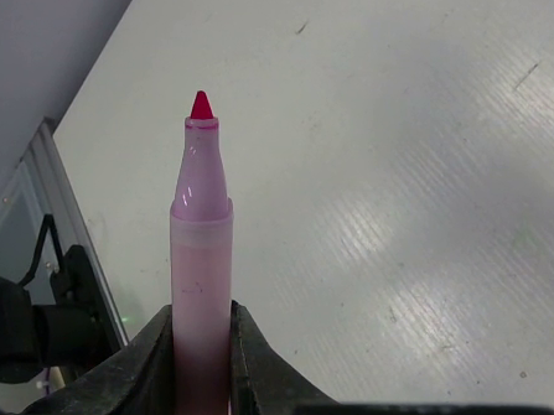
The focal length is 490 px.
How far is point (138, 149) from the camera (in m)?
0.498
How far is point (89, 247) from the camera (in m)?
0.543
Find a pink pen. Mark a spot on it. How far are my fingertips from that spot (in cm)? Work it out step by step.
Where the fingertips would meet: at (204, 315), depth ~ 14.9 cm
Pink pen: at (202, 208), depth ~ 10.2 cm
Forward = object depth - fingertip depth = 10.2 - 14.9 = -4.7 cm
Right of the fingertips ~ 0.1 cm
Down from the fingertips ~ -2.8 cm
Total distance = sqrt(forward**2 + right**2 + down**2) = sqrt((-4.7)**2 + 0.1**2 + (-2.8)**2) = 5.5 cm
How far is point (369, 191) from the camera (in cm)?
31.9
